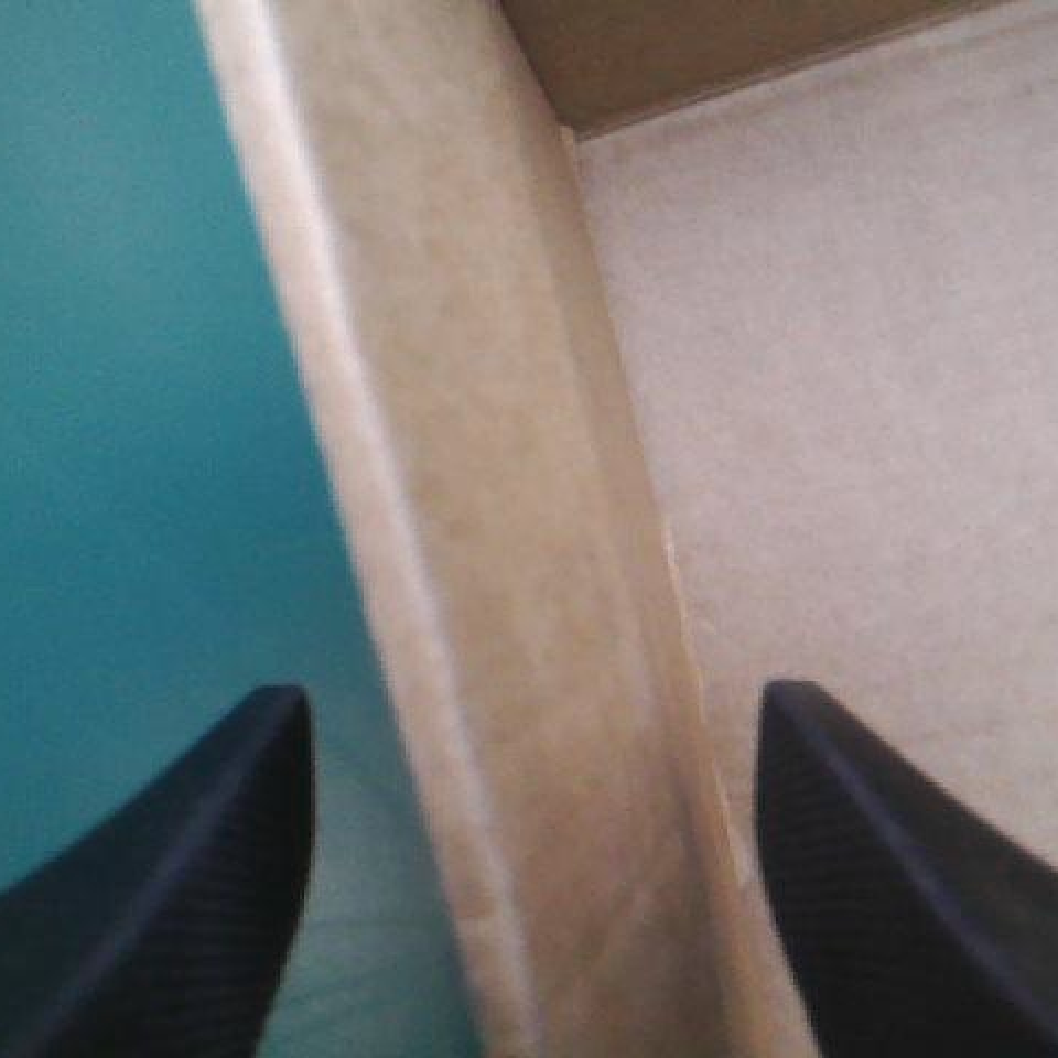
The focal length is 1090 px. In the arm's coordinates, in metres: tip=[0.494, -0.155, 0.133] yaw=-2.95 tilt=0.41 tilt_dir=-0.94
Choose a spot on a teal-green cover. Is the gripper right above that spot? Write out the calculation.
Teal-green cover: pixel (89, 538)
Where the gripper would land: (594, 684)
Gap right in the image ≈ -0.088 m
Gap up in the image ≈ 0.023 m
Image right, in the arm's axes = (cos(yaw), sin(yaw)) = (cos(-2.95), sin(-2.95)) = (-0.982, -0.190)
Image up, in the arm's axes = (-sin(yaw), cos(yaw)) = (0.190, -0.982)
Move = gap right × image right + gap up × image up = -0.088 × (-0.982, -0.190) + 0.023 × (0.190, -0.982) = (0.091, -0.006) m
New position = tip + move = (0.494, -0.155) + (0.091, -0.006) = (0.585, -0.161) m
Length of the move = √(0.091² + (-0.006)²) = 0.091 m
Lined up (within 0.02 m)? 0.091 ≥ 0.02, so no
